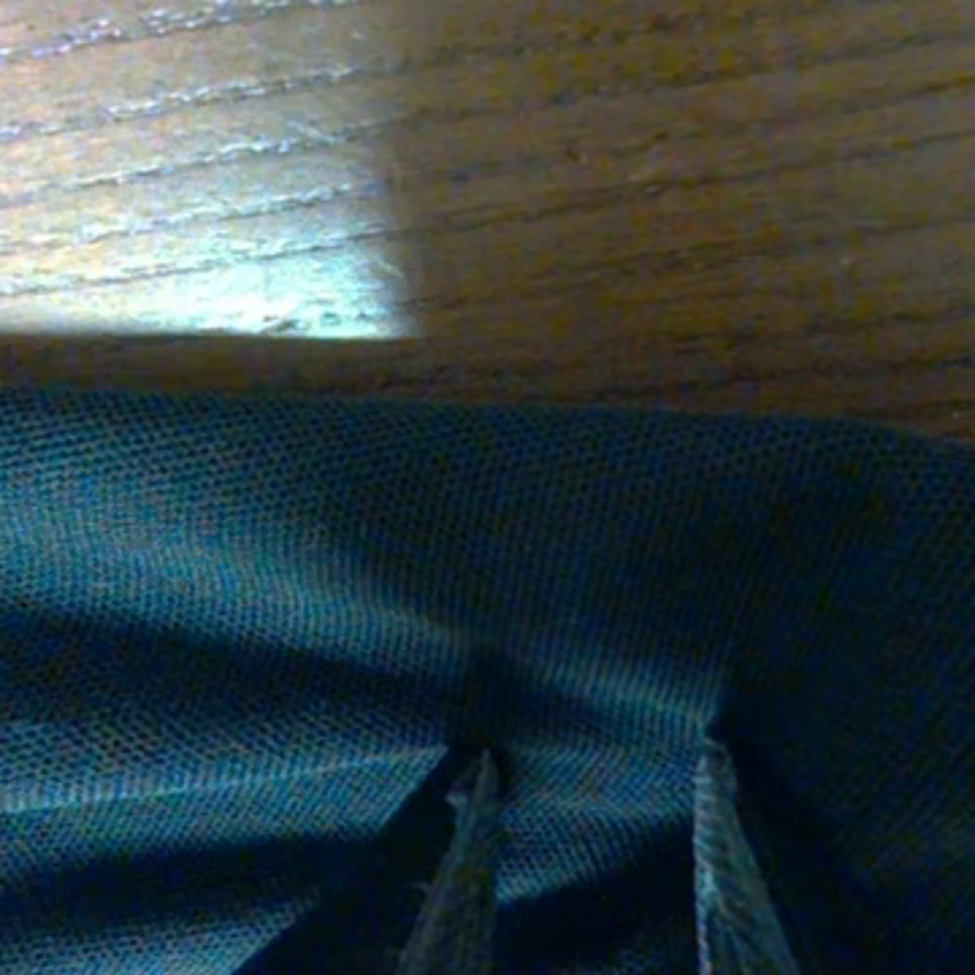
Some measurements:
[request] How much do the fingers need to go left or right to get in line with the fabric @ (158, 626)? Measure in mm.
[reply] 44 to the left
